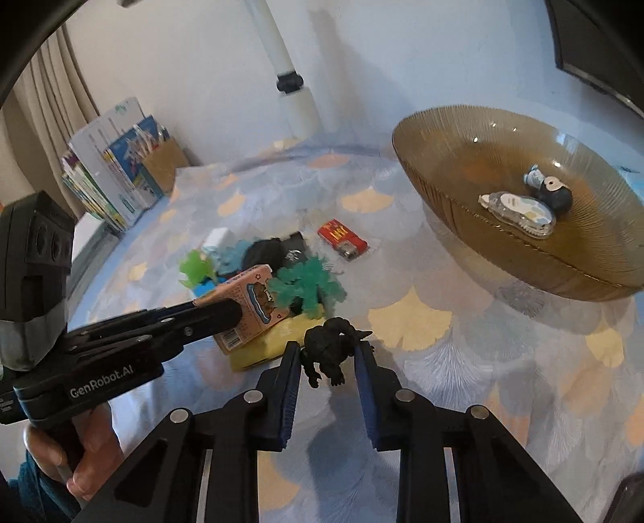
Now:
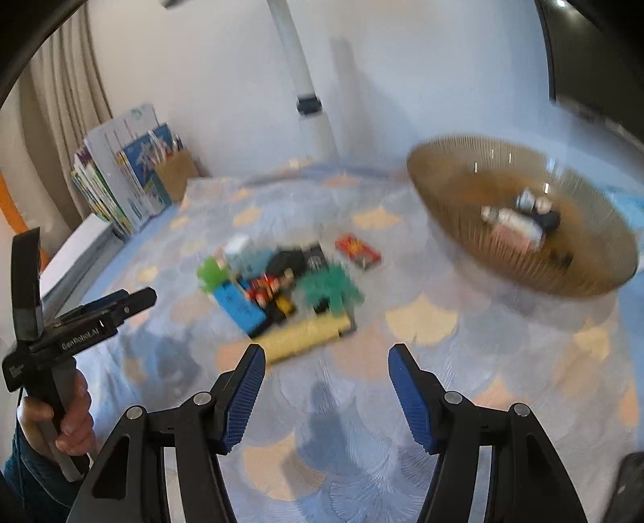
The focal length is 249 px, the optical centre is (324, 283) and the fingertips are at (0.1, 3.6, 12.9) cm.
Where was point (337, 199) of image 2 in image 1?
[324, 181]
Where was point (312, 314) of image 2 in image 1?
[286, 313]
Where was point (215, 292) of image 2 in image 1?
[195, 288]
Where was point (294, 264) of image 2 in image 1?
[271, 256]
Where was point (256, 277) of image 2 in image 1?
[232, 272]
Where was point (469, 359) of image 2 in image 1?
[462, 368]
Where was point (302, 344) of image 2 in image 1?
[274, 347]
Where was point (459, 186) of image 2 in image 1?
[459, 161]
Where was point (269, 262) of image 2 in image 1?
[245, 256]
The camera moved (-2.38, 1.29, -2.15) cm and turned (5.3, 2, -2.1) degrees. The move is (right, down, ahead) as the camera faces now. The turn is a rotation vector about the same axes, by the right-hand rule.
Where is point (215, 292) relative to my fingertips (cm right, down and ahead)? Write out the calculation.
Same point in image 1: (195, 288)
Lens distortion: too large to triangulate
Depth ≈ 23.5 cm
Right of the camera ≈ -11.1 cm
Down from the camera ≈ 0.9 cm
From the fingertips = (right, down, depth) - fingertips = (-11.1, 0.9, 23.5) - (0.1, 3.6, 12.9) = (-11.2, -2.7, 10.6) cm
If I closed now, would that point be between the fingertips? no
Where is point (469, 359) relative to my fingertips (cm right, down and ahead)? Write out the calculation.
Same point in image 1: (462, 368)
Lens distortion: significant, but it mostly cancels in the depth
Without the rotation = (462, 368) rotated by (-5.3, -2, 2.1) degrees = (452, 398)
Disparity in y = 398 - 359 = 39 px
Pixels from centre = 398 - 283 = 115 px
Depth = (focal length × move down - pixels from centre × move ahead) / disparity = (249 × 1.29 - 115 × (-2.15)) / 39 = (321.21 - (-247.25)) / 39 = 568.46 / 39 = 14.6 cm
Right of the camera ≈ 10.0 cm
Down from the camera ≈ 5.3 cm
From the fingertips = (right, down, depth) - fingertips = (10.0, 5.3, 14.6) - (0.1, 3.6, 12.9) = (9.9, 1.7, 1.7) cm
If I closed now, would that point be between the fingertips? no
